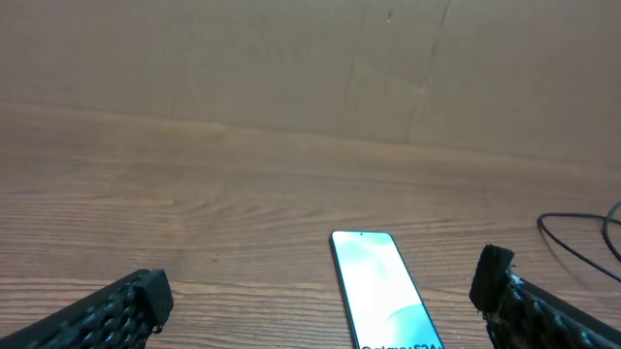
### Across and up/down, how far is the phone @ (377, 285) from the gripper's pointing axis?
65mm to the right, 160mm down

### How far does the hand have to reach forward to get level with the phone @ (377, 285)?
158mm

